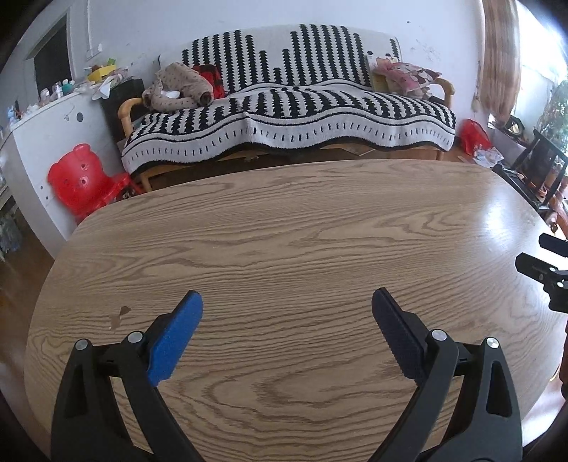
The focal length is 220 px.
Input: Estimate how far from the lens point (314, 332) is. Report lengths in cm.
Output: 19.2 cm
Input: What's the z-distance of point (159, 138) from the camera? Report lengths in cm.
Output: 76.0 cm
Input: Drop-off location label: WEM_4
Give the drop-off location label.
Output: The drop-off location label is WEM_4.
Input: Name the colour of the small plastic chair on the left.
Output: Red
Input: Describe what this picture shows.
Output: An empty wood-grain table fills the foreground with black gripper fingers over it, and behind it is a sofa draped with a patterned cover in a lived-in room.
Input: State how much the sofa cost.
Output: I can't tell the sofa's price from a photo.
